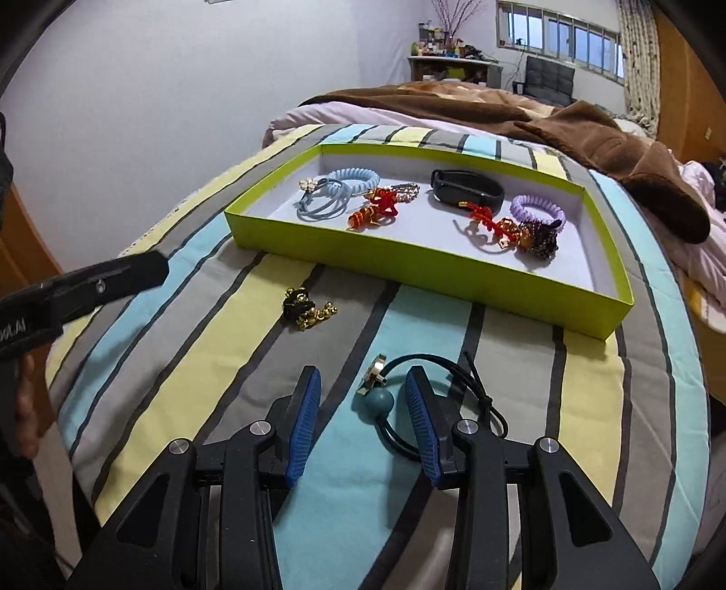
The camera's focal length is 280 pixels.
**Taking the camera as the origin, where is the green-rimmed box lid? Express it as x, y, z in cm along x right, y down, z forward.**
5.4, -2.0, 12.9

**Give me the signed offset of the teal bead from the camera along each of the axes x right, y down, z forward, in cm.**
0.8, 4.0, 11.2

